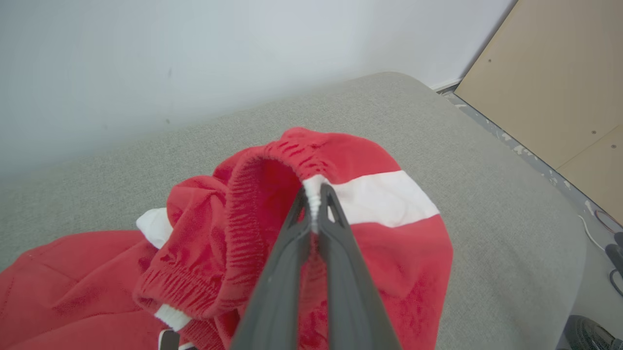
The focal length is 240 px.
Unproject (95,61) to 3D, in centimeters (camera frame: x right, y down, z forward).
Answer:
(-31.3, -18.0, 32.5)

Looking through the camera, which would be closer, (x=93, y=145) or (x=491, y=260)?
(x=491, y=260)

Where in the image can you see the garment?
[379, 228]

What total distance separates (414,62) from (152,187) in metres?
0.92

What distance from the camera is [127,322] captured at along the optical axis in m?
0.16

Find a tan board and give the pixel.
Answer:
(560,83)

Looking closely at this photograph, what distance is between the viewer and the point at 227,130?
0.34 m

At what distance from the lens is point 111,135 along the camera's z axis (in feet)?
1.34

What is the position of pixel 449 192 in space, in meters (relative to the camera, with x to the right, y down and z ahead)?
(0.203, 0.009, 0.348)

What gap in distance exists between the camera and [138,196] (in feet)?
0.81

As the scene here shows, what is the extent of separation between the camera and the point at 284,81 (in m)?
0.57

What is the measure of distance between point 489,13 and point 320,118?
3.393 feet

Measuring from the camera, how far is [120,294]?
169 millimetres

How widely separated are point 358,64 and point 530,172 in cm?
49.4

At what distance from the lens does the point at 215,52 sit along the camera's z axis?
16.68 inches

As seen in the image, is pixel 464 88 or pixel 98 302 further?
pixel 464 88

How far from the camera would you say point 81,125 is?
1.204ft

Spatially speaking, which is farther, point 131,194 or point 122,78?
point 122,78

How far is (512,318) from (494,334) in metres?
0.04
